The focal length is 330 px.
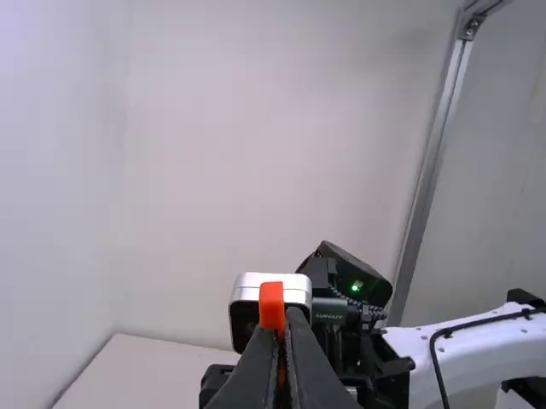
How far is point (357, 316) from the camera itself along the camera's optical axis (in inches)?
10.60

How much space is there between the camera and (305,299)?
0.546ft

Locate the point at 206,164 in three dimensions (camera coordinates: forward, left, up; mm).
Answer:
(878, 194, 113)

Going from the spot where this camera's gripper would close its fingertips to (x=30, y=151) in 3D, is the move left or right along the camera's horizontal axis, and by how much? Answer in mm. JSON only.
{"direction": "left", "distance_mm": 425}

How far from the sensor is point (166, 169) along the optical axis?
2.891 ft

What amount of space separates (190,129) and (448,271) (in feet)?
2.617

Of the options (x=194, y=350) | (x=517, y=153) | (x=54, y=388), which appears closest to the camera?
(x=54, y=388)

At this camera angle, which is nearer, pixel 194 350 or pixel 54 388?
pixel 54 388

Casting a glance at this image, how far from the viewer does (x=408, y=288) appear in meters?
0.907

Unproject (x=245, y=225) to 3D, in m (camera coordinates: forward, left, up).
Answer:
(0.912, 0.096, -0.048)

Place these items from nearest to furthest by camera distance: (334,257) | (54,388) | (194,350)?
(334,257)
(54,388)
(194,350)

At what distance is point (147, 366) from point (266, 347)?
94.5 cm

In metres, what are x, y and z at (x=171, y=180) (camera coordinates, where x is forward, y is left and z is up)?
(0.888, 0.289, 0.073)

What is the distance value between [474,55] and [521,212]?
42.8cm

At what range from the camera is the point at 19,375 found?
0.614 meters

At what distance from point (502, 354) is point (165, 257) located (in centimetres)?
81.5

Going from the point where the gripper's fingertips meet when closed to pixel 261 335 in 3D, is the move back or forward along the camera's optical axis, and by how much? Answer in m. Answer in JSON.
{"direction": "back", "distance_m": 0.019}

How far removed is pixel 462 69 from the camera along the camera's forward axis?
771 millimetres

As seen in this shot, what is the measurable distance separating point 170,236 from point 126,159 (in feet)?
0.769

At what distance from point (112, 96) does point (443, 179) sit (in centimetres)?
85.6

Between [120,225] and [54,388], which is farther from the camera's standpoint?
[120,225]

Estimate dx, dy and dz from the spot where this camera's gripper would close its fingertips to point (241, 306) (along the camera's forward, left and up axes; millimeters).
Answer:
(74, 20, -16)

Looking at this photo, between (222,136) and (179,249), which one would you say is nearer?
(222,136)

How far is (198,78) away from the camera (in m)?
0.832

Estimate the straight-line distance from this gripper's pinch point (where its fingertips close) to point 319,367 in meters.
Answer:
0.034

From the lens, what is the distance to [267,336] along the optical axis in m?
0.075

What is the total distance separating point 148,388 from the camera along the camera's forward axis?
0.791 m
